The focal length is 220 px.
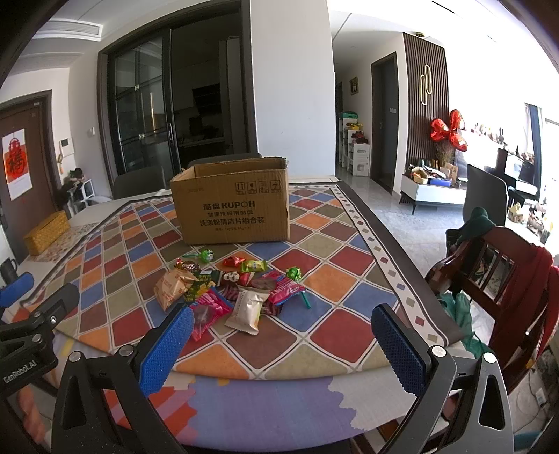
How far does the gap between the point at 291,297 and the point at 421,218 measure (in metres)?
2.401

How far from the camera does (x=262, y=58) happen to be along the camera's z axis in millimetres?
1124

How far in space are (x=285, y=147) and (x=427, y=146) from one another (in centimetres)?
189.5

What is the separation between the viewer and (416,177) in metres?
1.934

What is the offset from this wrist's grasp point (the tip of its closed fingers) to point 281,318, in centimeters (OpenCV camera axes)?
(-0.2, 6.7, 14.4)

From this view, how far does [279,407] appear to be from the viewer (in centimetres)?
16.9

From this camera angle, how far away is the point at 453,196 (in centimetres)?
196.4

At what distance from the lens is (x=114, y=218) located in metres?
0.654

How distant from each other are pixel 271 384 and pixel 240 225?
0.294m

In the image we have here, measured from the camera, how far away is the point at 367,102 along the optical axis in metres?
2.931

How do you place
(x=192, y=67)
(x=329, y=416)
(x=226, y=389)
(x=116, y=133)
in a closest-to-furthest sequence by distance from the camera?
(x=329, y=416)
(x=226, y=389)
(x=116, y=133)
(x=192, y=67)

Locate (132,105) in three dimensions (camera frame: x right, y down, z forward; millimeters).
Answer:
(-1373, -1231, 1319)

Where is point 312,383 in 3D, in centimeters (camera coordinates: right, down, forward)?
(3.2, 15.1, 19.0)

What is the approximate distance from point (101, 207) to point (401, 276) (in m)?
1.270

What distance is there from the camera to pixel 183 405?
0.163m

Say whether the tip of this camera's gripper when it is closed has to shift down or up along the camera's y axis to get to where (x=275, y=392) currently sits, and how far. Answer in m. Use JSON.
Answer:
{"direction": "down", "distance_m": 0.121}

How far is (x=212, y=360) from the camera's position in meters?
0.213

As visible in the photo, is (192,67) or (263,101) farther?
(192,67)

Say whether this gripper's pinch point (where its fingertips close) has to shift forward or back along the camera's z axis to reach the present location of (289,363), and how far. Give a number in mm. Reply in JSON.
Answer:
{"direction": "forward", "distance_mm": 80}

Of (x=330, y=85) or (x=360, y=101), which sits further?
(x=360, y=101)

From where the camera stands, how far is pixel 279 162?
0.482m

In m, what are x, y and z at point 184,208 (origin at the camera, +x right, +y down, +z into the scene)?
(-0.192, -0.063, 0.391)

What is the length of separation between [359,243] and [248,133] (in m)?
1.348

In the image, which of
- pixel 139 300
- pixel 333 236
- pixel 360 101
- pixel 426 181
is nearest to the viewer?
pixel 139 300

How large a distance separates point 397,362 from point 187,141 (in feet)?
13.277

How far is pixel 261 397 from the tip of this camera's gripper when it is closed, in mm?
137

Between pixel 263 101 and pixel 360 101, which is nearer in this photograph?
pixel 263 101
